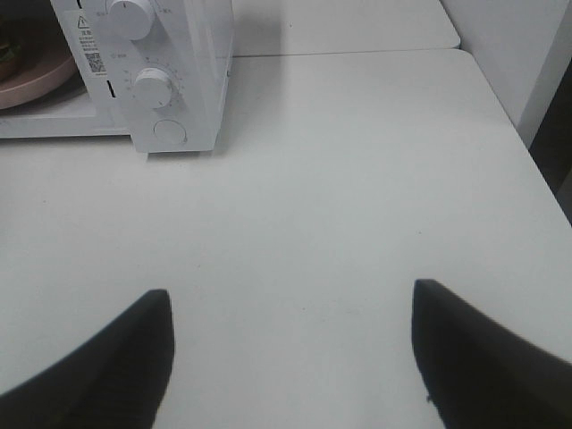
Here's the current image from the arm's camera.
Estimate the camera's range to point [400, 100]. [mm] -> 589mm.
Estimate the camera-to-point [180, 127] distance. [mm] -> 486mm.
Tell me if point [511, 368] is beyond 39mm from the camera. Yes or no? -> Yes.
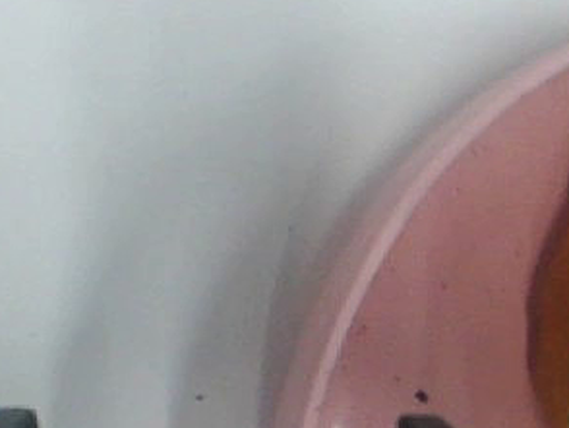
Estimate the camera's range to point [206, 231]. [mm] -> 197mm.
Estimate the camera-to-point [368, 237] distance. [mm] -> 205mm.
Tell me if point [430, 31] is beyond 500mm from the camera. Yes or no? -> No.
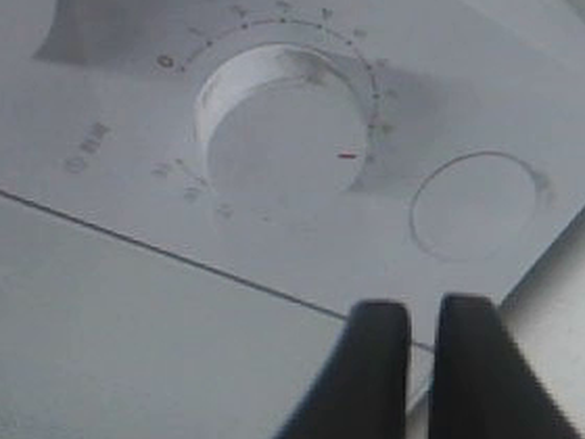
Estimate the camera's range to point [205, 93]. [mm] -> 228mm.
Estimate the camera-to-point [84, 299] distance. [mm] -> 259mm.
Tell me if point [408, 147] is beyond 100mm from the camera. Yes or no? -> Yes.
